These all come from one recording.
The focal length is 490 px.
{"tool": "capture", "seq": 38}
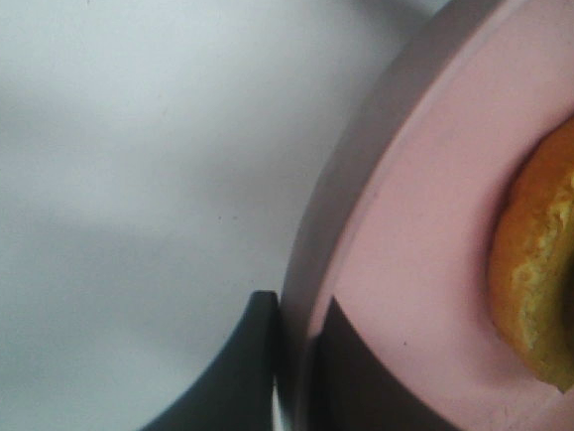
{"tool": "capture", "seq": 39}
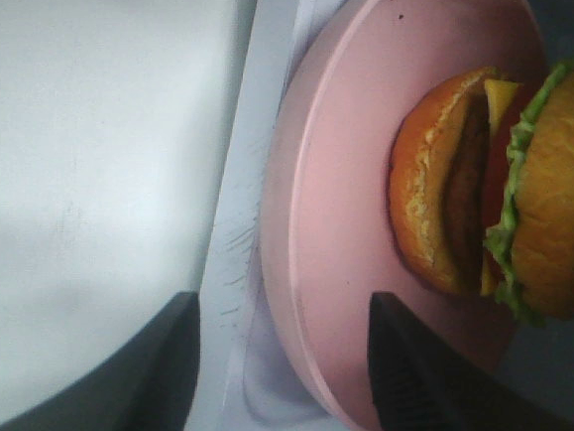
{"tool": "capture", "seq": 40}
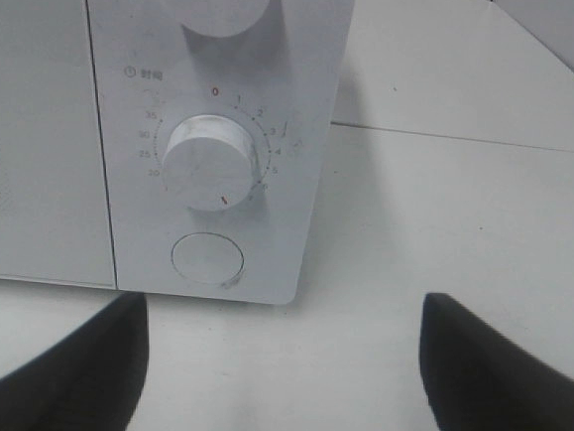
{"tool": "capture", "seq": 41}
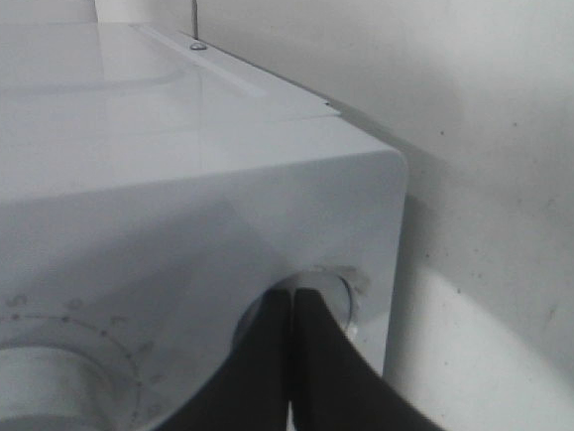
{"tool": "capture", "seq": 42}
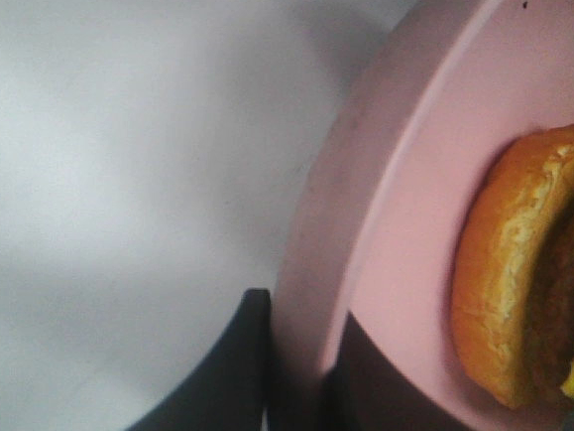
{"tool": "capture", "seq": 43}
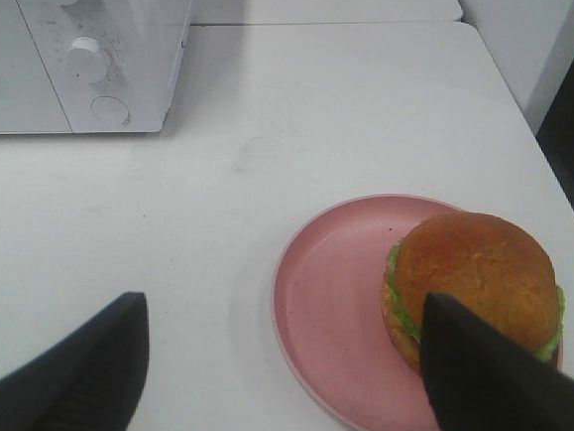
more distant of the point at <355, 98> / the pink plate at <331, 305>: the point at <355, 98>
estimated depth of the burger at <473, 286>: 295 mm
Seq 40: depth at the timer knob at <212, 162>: 192 mm
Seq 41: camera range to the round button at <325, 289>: 126 mm
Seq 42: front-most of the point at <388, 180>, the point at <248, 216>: the point at <388, 180>
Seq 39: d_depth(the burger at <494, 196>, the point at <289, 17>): 34 mm
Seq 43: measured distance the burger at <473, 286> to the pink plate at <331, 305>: 127 mm
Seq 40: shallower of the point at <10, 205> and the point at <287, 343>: the point at <10, 205>
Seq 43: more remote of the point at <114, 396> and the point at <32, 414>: the point at <114, 396>
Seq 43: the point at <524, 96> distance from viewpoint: 557 mm
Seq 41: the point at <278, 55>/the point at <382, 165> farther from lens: the point at <278, 55>
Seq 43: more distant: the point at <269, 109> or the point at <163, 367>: the point at <269, 109>
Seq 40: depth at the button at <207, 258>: 247 mm
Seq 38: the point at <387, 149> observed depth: 80 mm
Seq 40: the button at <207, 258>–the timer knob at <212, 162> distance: 70 mm
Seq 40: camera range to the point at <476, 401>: 95 mm
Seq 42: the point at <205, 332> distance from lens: 238 mm
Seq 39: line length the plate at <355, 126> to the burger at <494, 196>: 64 mm
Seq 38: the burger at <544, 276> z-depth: 132 mm
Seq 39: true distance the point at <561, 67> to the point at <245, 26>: 136 mm
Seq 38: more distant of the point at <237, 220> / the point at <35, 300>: the point at <237, 220>
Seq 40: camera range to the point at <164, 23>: 177 mm
